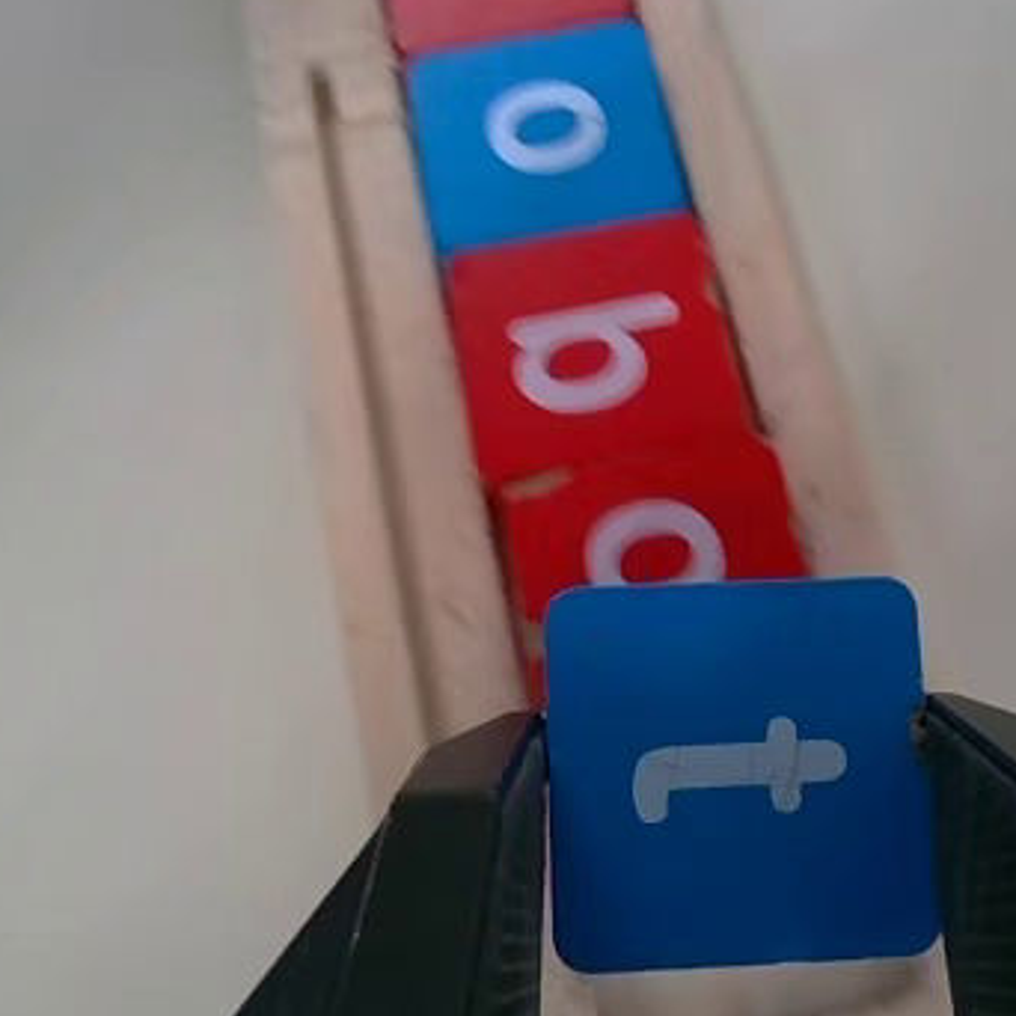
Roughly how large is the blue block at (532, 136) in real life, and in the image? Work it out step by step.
Physical size ~ 3.1 cm
Endpoints: (420, 158), (665, 111)
Size in pixels = sqrt((665 - 420)**2 + (158 - 111)**2) = 249 px
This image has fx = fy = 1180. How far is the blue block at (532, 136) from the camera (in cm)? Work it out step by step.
Distance = focal length * physical size / size in pixels = 1180 * 3.1 / 249 = 14.7 cm
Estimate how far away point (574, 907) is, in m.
0.096
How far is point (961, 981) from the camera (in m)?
0.090
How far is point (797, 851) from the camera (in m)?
0.096
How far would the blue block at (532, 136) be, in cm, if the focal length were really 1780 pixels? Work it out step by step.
Distance = focal length * physical size / size in pixels = 1780 * 3.1 / 249 = 22.2 cm
